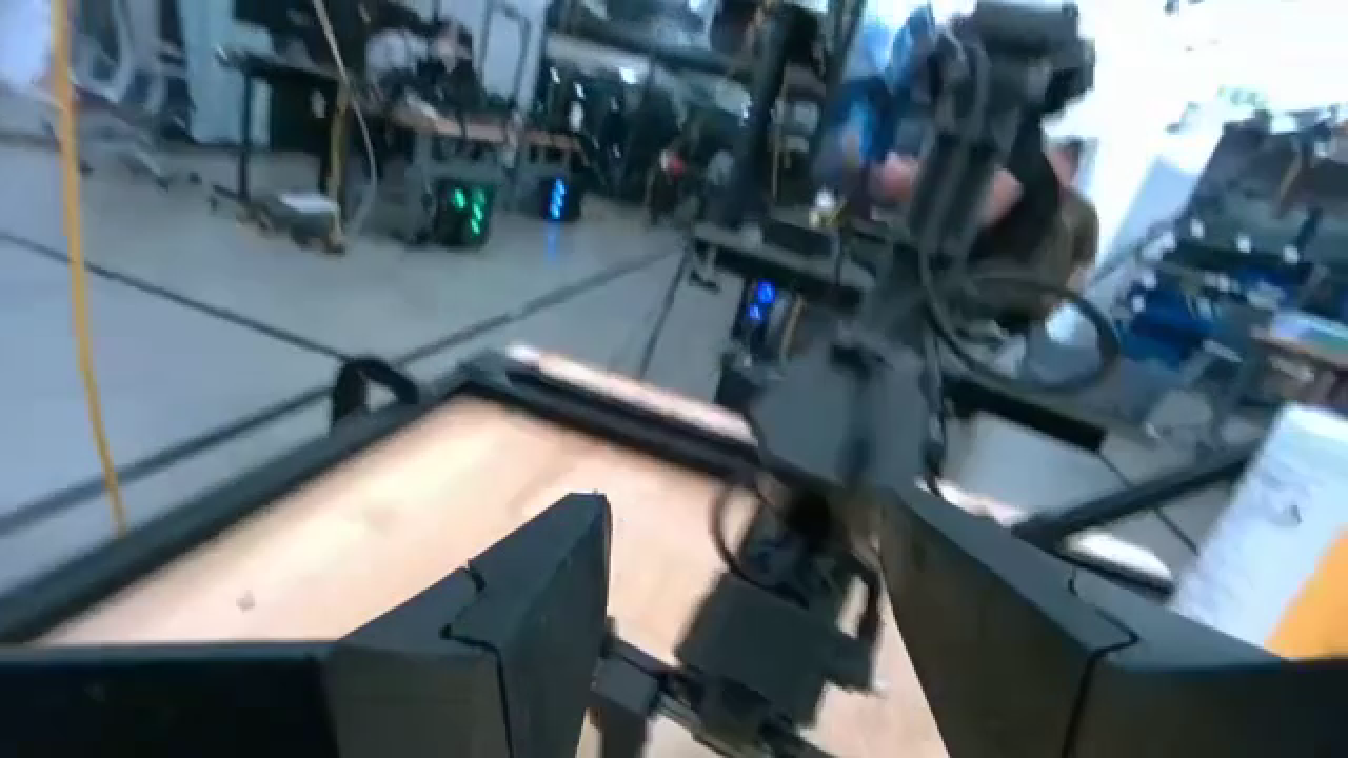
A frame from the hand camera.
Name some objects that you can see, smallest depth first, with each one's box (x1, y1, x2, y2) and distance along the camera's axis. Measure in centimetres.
- wooden desk: [38, 347, 946, 758]; 41.0 cm
- white and orange box: [1171, 404, 1348, 659]; 44.6 cm
- wooden desk: [693, 223, 874, 305]; 111.5 cm
- wooden desk: [388, 107, 581, 152]; 457.1 cm

